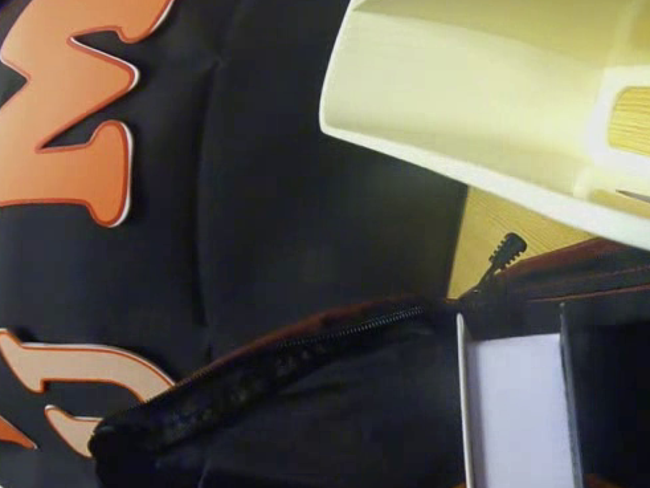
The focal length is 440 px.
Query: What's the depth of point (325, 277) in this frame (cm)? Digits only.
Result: 52.0
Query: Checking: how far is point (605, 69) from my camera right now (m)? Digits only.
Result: 0.221
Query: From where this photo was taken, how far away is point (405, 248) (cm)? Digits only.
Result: 52.5
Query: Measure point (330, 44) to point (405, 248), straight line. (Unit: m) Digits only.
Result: 0.290
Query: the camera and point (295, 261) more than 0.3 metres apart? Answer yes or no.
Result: Yes.
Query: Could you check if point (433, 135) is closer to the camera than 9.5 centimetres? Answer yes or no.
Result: No.
